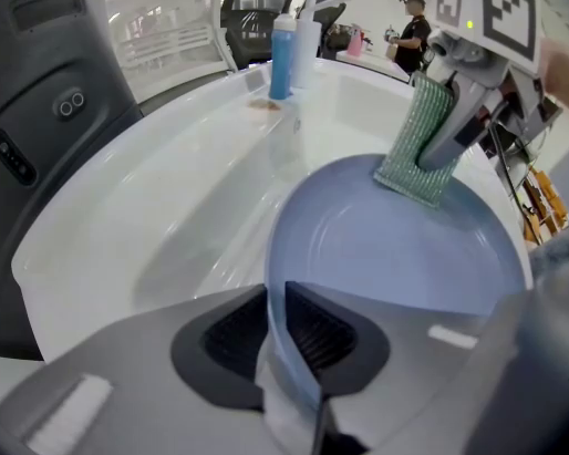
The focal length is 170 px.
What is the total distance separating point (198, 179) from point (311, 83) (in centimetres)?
27.1

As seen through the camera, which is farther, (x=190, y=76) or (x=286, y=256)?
(x=190, y=76)

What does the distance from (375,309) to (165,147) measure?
7.92 inches

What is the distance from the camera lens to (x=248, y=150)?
0.144 m

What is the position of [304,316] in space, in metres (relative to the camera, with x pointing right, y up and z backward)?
(0.012, -0.052, -0.094)

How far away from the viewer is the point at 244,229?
167mm

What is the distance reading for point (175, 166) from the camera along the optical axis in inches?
4.67

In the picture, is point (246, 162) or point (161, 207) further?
point (246, 162)

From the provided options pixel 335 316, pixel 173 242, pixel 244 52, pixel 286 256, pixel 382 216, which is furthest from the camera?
pixel 244 52

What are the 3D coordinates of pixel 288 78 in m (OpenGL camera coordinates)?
(0.009, 0.199, -0.172)

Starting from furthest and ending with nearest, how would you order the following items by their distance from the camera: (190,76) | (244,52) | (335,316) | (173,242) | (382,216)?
(244,52) > (190,76) > (382,216) > (173,242) > (335,316)

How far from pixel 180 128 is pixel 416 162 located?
253mm

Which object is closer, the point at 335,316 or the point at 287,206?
the point at 335,316

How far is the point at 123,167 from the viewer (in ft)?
0.330

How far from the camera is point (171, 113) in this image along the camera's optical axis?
123 millimetres

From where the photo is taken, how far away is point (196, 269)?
4.89 inches

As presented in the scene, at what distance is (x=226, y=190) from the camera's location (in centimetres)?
13.3

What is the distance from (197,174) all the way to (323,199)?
0.117 metres

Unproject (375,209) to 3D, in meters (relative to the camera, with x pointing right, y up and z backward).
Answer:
(0.097, 0.017, -0.167)

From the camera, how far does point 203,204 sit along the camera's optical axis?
11.5 centimetres

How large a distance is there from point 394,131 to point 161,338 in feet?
1.760

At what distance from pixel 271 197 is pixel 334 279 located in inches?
4.48

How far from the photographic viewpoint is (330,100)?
1.160 ft
